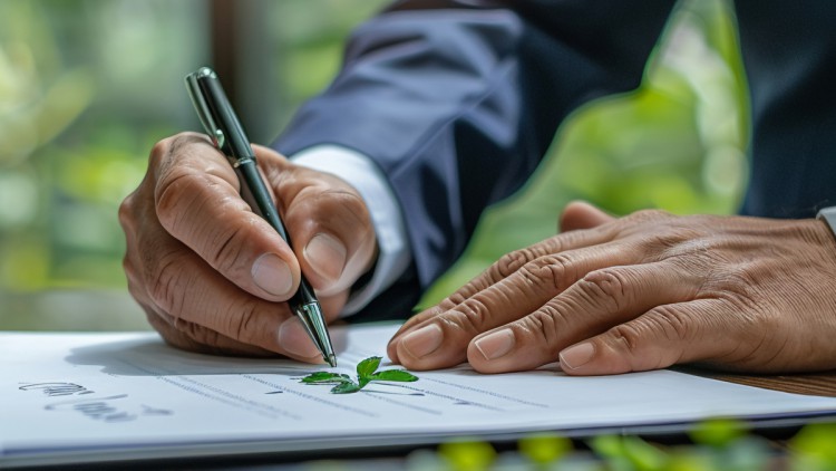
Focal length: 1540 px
> What width must the gripper clear to close on the pen seen at (253,188), in cm? Round it.
1 centimetre.
> So how far away from us is the pen seen at (253,188) in this picture?
(A) 133 centimetres
(B) 64 centimetres
B
> Would you say the pen barrel or the shirt cuff seen at (377,209) is farther from the camera?
(A) the pen barrel
(B) the shirt cuff
B
> Give me a length estimate for the pen seen at (253,188).
(A) 14 centimetres
(B) 26 centimetres
A
> Tell me which of the pen clip and the green sprout sits nearer to the lens.
(A) the pen clip
(B) the green sprout
B
> What is the direct line distance between the green sprout seen at (361,376) and the pen barrel seen at (270,215)?
(A) 7 centimetres
(B) 11 centimetres
B
